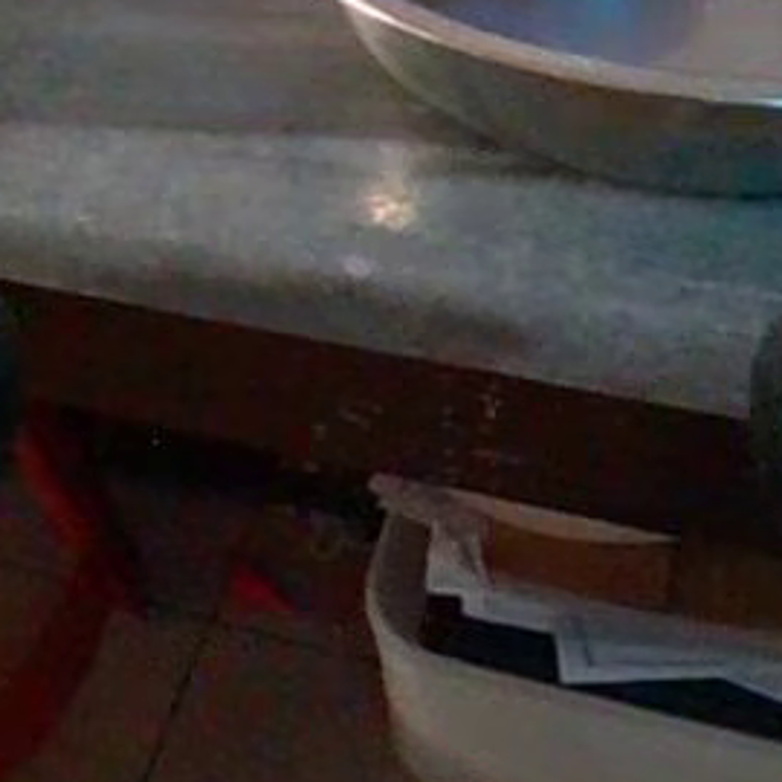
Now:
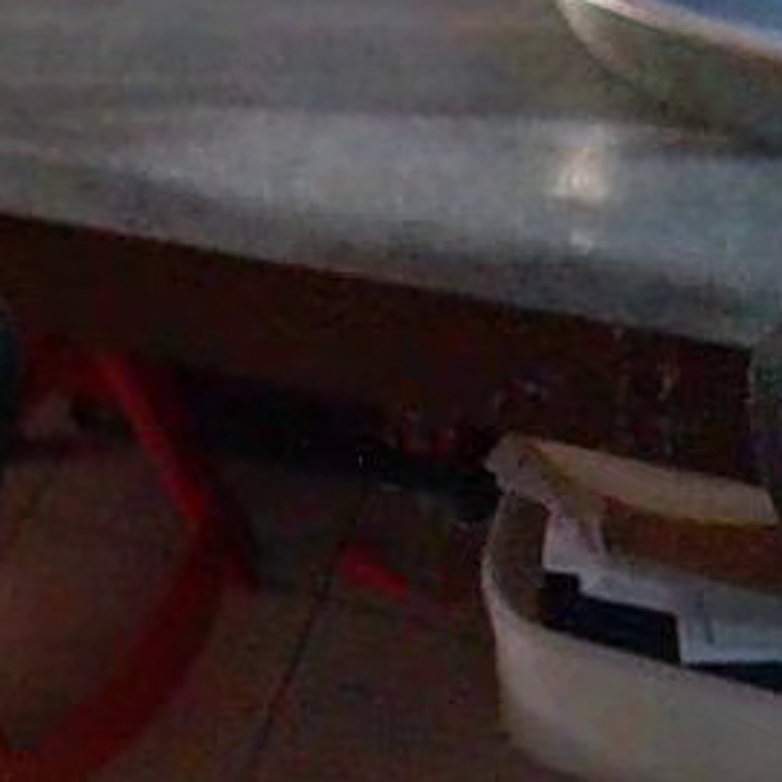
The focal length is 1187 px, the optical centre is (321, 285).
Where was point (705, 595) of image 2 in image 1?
[582, 615]
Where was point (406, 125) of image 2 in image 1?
[184, 144]
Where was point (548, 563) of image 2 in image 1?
[431, 585]
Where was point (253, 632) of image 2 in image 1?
[140, 657]
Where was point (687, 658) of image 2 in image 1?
[567, 678]
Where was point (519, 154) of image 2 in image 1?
[297, 176]
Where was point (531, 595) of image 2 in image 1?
[414, 617]
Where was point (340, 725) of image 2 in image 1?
[228, 750]
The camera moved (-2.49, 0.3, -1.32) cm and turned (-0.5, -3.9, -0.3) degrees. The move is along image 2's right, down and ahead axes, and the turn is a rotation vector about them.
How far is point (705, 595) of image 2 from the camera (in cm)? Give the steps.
Same point in image 1: (582, 615)
Lens distortion: small
Without the rotation = (582, 615) rotated by (0.5, 3.9, 0.3) degrees = (666, 611)
Disparity in x = 666 − 705 = -39 px
Pixels from centre = 666 − 321 = 345 px
Depth = (focal length × move right − pixels from centre × move ahead) / disparity = (1187 × (-2.49) − 345 × (-1.32)) / (-39) = (-2955.63 − (-455.4)) / (-39) = -2500.23 / (-39) = 64.1 cm
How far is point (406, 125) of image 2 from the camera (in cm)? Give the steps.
Same point in image 1: (184, 144)
Lens distortion: small
Without the rotation = (184, 144) rotated by (0.5, 3.9, 0.3) degrees = (266, 134)
Disparity in x = 266 − 406 = -140 px
Pixels from centre = 266 − 321 = -55 px
Depth = (focal length × move right − pixels from centre × move ahead) / disparity = (1187 × (-2.49) − (-55) × (-1.32)) / (-140) = (-2955.63 − 72.6) / (-140) = -3028.23 / (-140) = 21.6 cm
